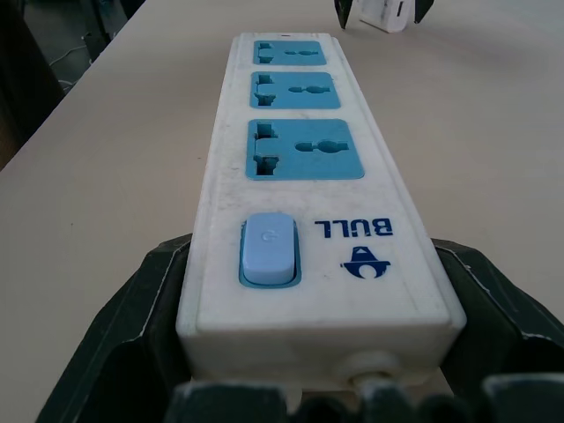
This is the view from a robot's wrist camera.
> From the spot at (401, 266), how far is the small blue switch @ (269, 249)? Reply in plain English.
Roughly 27 millimetres.
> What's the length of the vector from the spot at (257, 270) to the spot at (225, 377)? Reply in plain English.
About 24 millimetres.
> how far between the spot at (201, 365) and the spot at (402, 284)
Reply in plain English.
I get 43 millimetres.
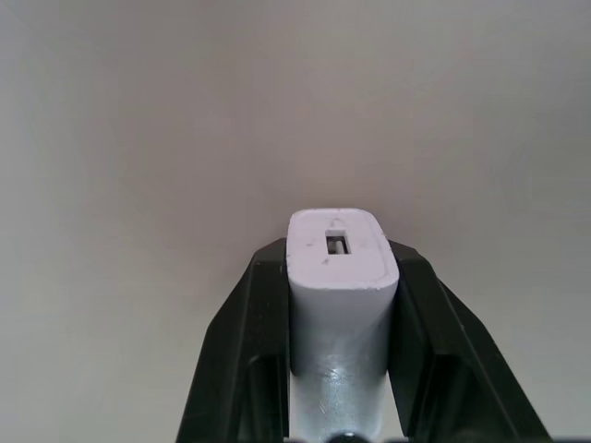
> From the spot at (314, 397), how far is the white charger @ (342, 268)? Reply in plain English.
Roughly 31 millimetres.
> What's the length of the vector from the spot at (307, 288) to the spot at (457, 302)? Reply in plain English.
About 28 millimetres.
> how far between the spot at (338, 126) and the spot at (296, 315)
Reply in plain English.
I get 51 millimetres.
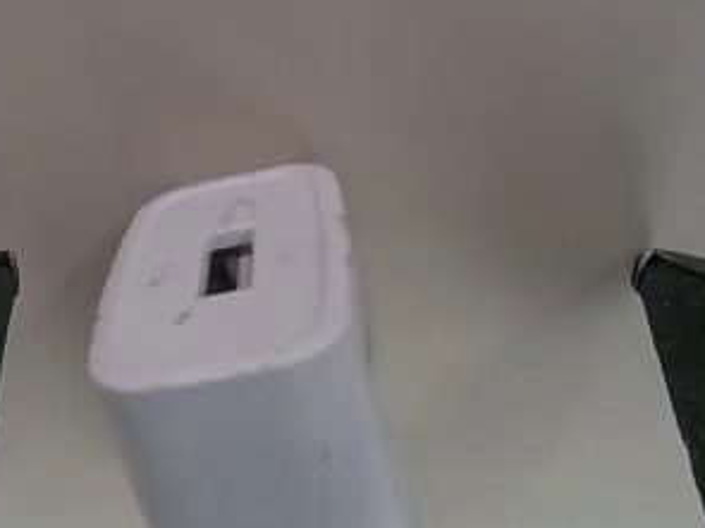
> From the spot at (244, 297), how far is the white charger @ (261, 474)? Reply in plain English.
Roughly 16 millimetres.
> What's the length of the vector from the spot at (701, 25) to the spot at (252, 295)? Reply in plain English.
About 51 millimetres.
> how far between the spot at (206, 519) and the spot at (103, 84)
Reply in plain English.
I get 44 millimetres.
